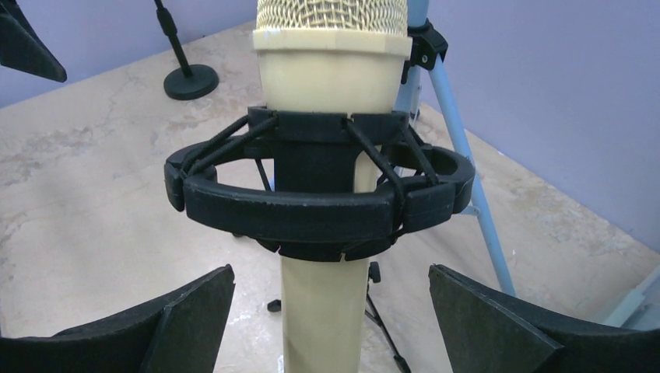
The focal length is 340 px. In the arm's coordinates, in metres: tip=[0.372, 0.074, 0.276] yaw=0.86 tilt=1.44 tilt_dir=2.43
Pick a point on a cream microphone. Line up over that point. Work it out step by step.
Cream microphone: pixel (333, 44)
Where the gripper would land: (330, 273)
Offset right in the image ≈ 0.004 m
Offset up in the image ≈ 0.014 m
Image right, in the arm's axes = (cos(yaw), sin(yaw)) = (cos(0.86), sin(0.86)) = (0.652, 0.758)
Image up, in the arm's axes = (-sin(yaw), cos(yaw)) = (-0.758, 0.652)
Move = offset right × image right + offset up × image up = 0.004 × (0.652, 0.758) + 0.014 × (-0.758, 0.652) = (-0.008, 0.012) m
Target = tip + move = (0.372, 0.074) + (-0.008, 0.012) = (0.364, 0.086) m
Distance to move = √((-0.008)² + 0.012²) = 0.014 m
Already lined up (within 0.02 m)? 0.014 < 0.02, so yes
